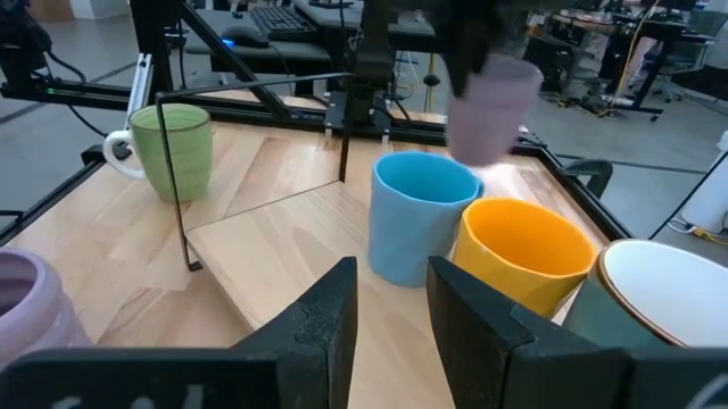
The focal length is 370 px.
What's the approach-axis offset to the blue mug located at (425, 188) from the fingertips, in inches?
9.2
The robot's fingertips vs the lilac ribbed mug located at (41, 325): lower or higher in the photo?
Higher.
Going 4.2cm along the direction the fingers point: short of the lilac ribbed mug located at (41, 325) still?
Yes.
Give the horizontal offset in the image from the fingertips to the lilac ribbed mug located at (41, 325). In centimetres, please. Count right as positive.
-20.0
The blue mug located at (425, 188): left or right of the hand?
right
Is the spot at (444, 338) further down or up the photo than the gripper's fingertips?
Down.
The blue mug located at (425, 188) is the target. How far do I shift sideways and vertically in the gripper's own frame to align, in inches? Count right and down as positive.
(1.9, 1.9)
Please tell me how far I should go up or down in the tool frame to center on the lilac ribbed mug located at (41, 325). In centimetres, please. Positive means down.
8.5
